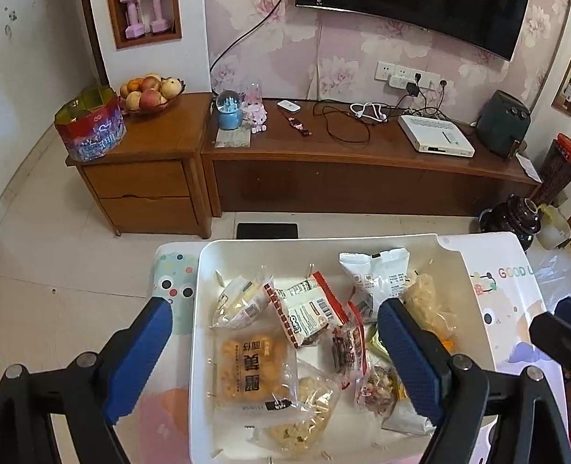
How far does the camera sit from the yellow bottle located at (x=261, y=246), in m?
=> Not in view.
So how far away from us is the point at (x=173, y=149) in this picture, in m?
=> 0.809 m.
